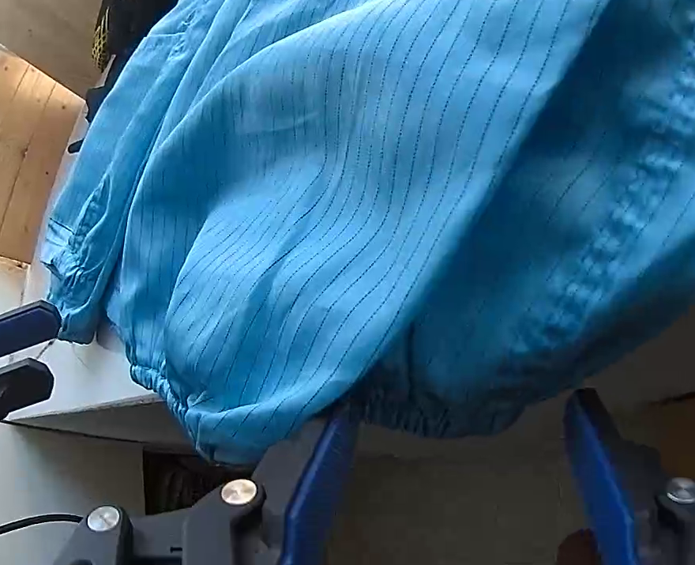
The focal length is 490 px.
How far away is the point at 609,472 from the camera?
75 mm

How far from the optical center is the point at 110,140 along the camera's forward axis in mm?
338

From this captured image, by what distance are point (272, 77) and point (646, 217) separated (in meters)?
0.117

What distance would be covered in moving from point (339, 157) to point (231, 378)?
0.070 m

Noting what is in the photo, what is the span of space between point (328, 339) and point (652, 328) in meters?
0.073

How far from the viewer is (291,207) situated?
0.138 meters

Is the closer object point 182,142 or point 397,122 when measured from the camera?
point 397,122

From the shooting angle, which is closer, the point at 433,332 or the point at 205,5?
the point at 433,332

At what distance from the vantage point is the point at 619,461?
0.077 metres

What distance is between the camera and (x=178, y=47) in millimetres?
269

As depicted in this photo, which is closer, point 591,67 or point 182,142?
point 591,67

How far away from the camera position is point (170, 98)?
271 millimetres

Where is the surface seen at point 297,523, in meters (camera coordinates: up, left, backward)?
(-0.041, 0.010, -0.077)

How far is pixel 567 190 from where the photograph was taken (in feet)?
0.299

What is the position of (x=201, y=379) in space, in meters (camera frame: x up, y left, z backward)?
(-0.030, 0.046, -0.146)

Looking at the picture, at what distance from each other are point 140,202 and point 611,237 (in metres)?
0.181

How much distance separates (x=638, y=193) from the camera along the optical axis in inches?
3.18

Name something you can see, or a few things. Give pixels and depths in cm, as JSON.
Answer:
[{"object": "jacket", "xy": [418, 99], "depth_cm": 10.5}, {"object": "gathered cuff", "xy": [425, 416], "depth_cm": 11.6}]
